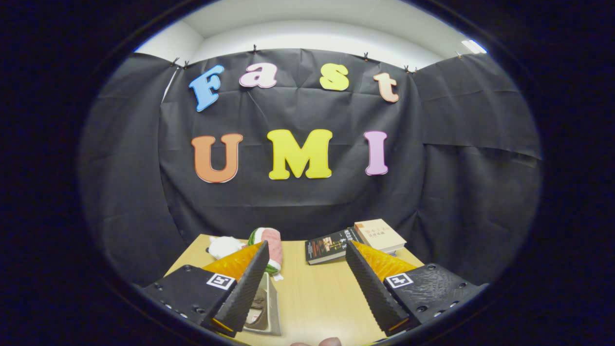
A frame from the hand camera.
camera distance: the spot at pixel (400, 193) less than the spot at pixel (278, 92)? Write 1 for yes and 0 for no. 0
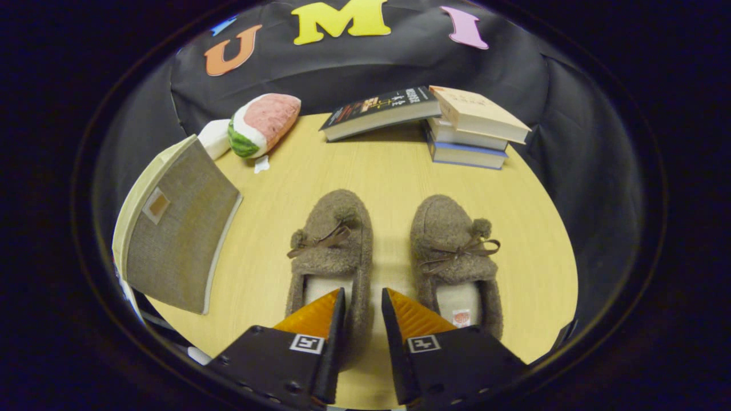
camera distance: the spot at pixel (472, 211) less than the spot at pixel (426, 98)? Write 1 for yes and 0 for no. 1
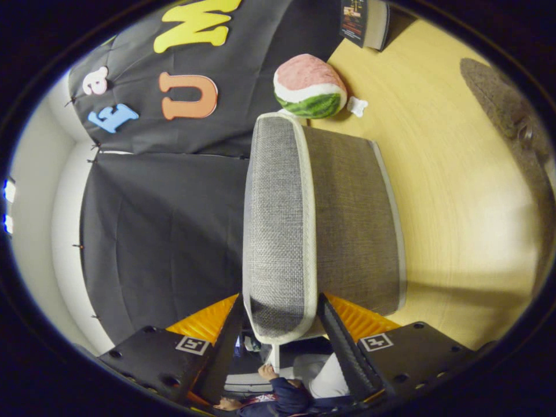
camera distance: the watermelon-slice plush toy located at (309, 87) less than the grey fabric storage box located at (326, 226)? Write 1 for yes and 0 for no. 0
